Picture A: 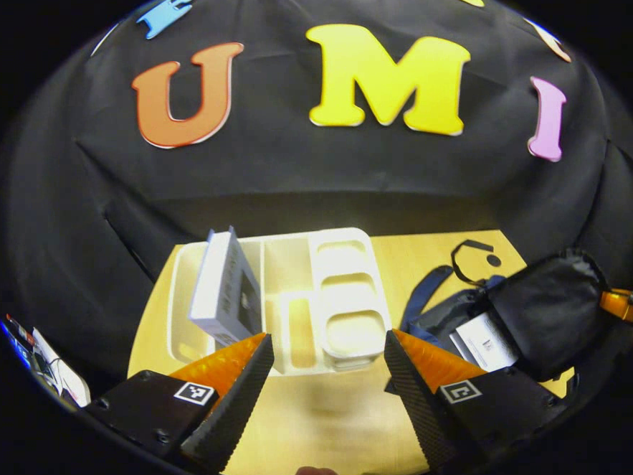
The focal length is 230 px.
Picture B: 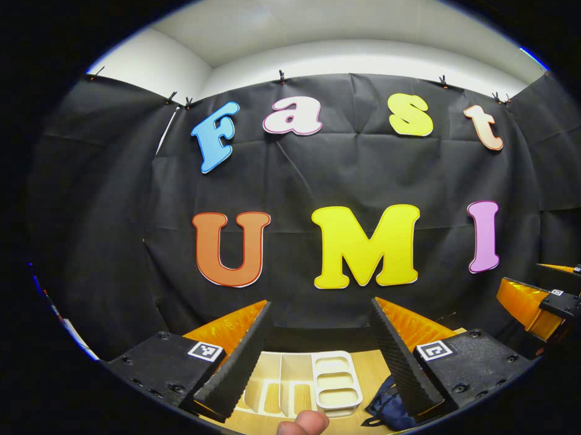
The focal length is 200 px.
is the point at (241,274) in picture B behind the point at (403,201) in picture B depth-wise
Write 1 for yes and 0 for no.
1
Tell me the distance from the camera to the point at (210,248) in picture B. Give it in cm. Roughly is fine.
65 cm
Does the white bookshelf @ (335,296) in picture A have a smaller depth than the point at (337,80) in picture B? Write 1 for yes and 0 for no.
1
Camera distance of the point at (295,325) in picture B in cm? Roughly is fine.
56 cm
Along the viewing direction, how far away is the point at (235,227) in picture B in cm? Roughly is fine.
65 cm
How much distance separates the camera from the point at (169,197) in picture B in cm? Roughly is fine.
68 cm
